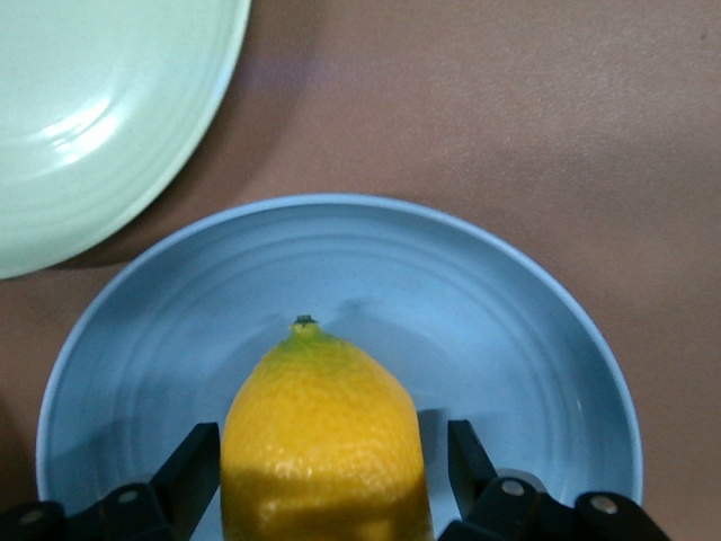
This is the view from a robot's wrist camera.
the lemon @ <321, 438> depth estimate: 10 cm
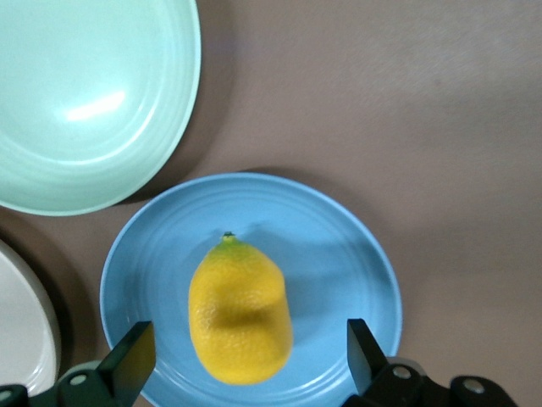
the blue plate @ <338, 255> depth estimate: 21 cm
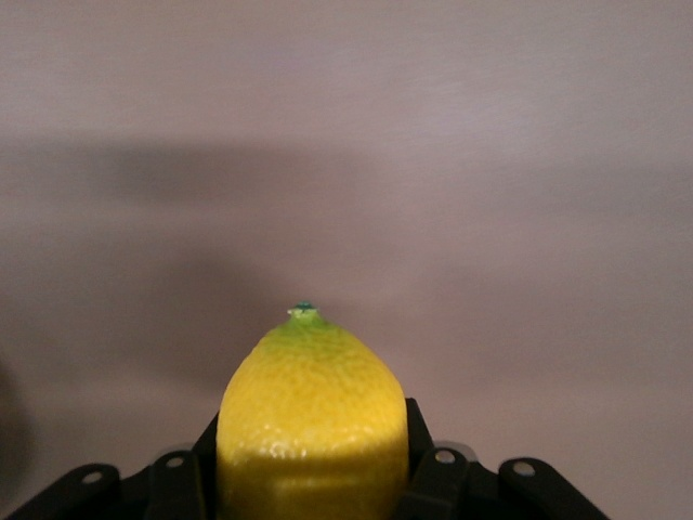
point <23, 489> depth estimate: 28 cm
